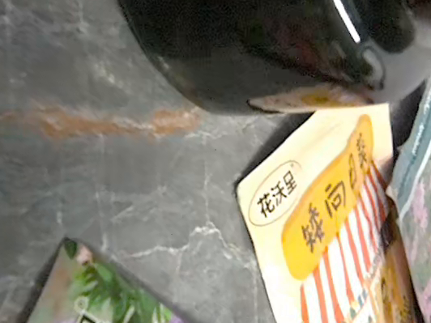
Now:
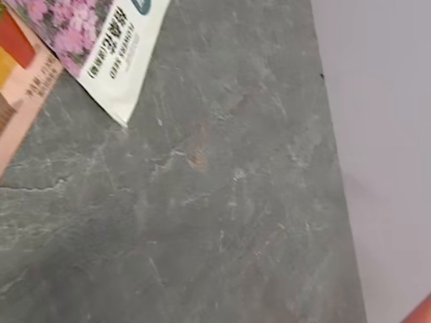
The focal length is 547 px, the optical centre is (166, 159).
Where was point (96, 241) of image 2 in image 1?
out of view
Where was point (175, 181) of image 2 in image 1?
out of view
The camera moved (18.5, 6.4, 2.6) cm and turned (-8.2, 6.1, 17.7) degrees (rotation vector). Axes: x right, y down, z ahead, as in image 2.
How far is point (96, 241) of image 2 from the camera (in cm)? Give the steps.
In image 1: out of view, so can't triangulate
Depth ≈ 29.4 cm
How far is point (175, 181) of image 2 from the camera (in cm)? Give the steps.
In image 1: out of view, so can't triangulate
Depth ≈ 36.2 cm
